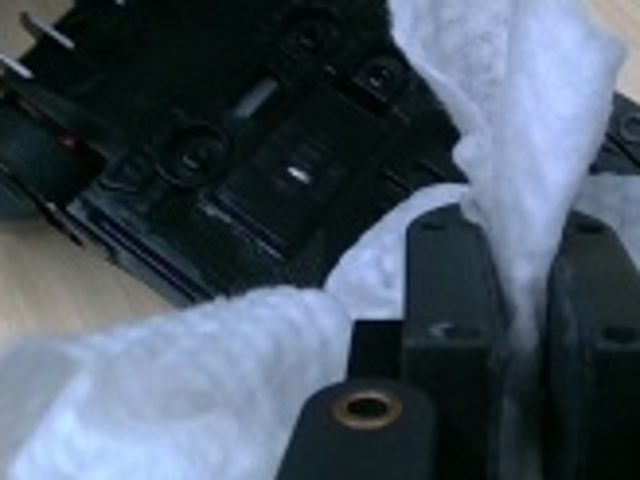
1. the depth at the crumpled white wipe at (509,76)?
10.2 centimeters.
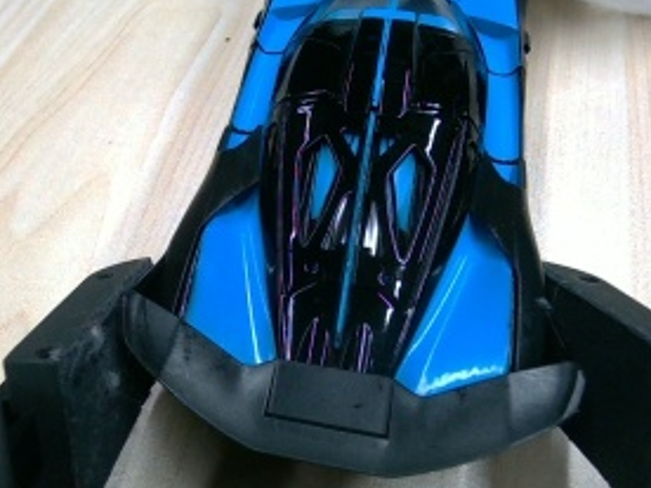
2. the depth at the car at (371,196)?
8.2 centimeters.
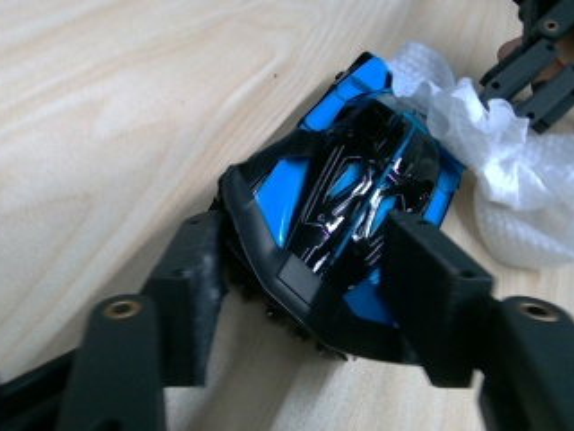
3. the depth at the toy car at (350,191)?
10.4 centimeters.
